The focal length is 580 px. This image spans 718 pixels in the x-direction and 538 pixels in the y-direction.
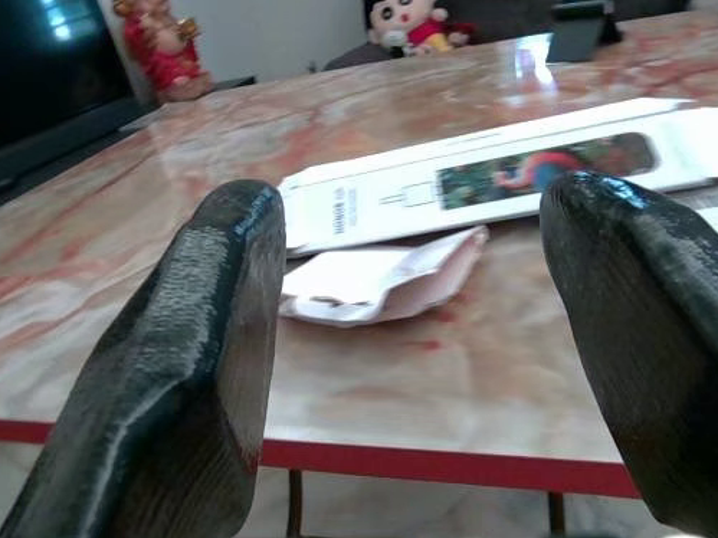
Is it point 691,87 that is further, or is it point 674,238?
point 691,87

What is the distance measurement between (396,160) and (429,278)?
0.465 feet

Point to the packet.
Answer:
(377, 275)

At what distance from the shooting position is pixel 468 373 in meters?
0.252

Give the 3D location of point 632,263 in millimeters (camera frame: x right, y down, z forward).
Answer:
(32, -1, 69)

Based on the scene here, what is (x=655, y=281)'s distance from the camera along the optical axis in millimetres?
64

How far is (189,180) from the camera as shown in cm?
59.2

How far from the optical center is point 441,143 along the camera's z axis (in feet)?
1.345

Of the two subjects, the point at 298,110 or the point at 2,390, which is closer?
the point at 2,390

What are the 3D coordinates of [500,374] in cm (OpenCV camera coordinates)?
(5.9, 4.4, 24.7)

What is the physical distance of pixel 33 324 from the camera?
0.381m

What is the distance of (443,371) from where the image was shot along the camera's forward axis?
0.841 feet

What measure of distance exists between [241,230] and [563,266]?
52mm

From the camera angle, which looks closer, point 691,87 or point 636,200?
point 636,200

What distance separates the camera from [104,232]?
1.667 feet

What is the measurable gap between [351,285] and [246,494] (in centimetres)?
23.3

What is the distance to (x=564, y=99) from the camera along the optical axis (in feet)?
1.832

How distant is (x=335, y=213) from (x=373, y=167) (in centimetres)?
4.6
